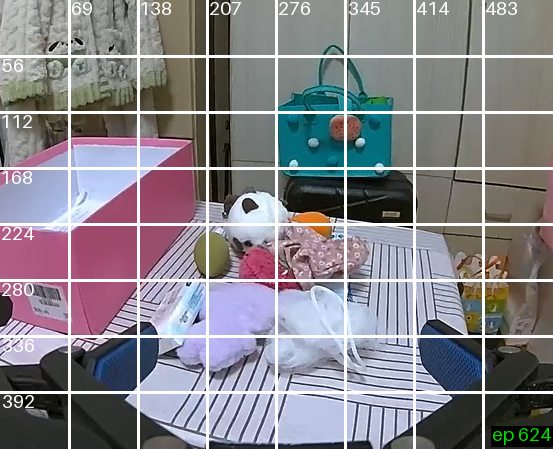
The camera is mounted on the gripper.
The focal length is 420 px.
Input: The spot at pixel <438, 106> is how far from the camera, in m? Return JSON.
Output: {"value_m": 1.143}
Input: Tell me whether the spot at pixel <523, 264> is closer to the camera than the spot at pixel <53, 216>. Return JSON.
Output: {"value": false}
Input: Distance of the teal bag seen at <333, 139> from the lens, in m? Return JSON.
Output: {"value_m": 1.064}
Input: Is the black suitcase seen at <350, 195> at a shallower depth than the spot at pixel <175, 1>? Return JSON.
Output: {"value": true}
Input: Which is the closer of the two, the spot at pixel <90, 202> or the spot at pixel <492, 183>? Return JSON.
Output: {"value": "spot at pixel <90, 202>"}
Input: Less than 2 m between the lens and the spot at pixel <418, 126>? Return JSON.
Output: {"value": true}
